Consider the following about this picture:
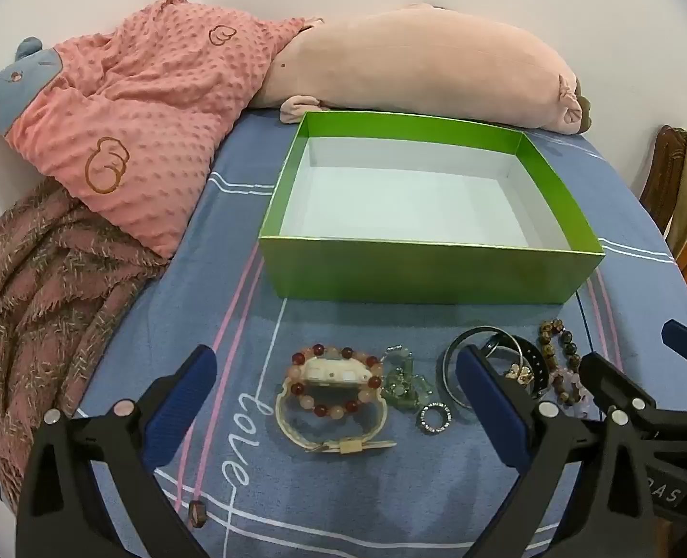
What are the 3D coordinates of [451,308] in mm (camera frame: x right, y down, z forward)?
(90, 25, 234)

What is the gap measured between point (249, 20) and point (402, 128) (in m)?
0.39

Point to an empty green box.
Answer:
[431,273]

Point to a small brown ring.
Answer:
(196, 513)

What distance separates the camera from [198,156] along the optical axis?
11.98 inches

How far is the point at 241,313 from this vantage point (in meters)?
0.23

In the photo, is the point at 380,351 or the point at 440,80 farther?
the point at 440,80

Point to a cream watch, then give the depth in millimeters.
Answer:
[331, 431], 178 millimeters

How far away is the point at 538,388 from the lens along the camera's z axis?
17.6 cm

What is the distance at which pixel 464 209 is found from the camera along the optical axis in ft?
1.01

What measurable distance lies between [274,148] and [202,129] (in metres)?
0.11

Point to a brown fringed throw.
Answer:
[23,303]

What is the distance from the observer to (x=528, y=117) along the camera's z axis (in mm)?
409

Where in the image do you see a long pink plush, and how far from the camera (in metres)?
[420,69], 0.369 metres

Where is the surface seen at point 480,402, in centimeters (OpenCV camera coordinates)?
(4.6, 4.2, 8.5)

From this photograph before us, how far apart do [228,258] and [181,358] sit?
0.10 m

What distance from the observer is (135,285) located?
9.03 inches

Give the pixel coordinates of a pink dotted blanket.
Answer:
(143, 116)

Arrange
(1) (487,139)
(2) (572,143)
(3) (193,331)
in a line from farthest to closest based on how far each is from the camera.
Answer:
(2) (572,143) > (1) (487,139) > (3) (193,331)

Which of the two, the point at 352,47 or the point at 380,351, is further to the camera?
the point at 352,47

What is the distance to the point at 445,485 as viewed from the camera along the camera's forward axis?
15.2 centimetres

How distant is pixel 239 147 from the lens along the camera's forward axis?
0.39m

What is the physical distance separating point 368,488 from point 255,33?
0.64 m
